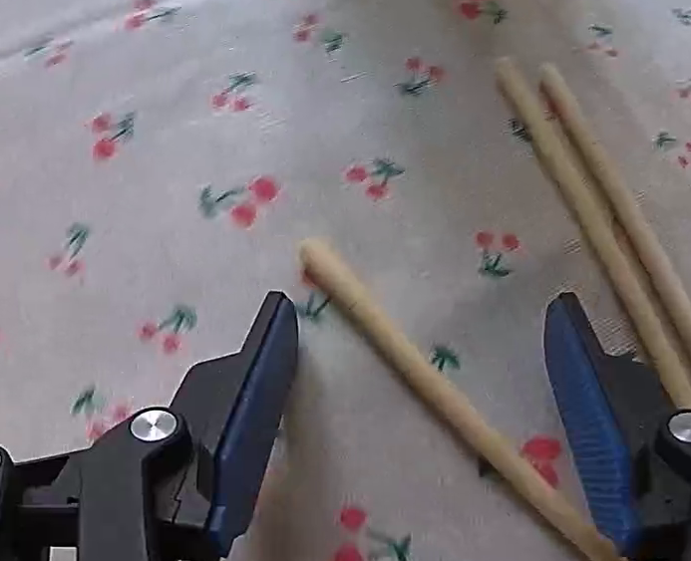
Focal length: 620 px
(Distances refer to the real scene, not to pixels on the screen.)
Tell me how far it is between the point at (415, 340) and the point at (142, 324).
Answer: Around 61 millimetres.
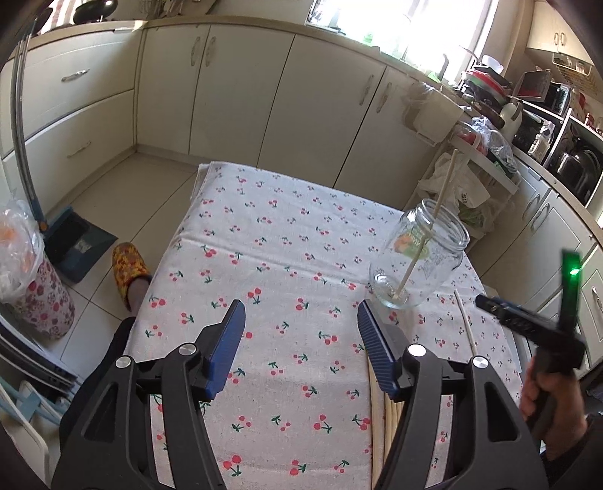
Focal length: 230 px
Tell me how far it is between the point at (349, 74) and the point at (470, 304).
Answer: Around 863 millimetres.
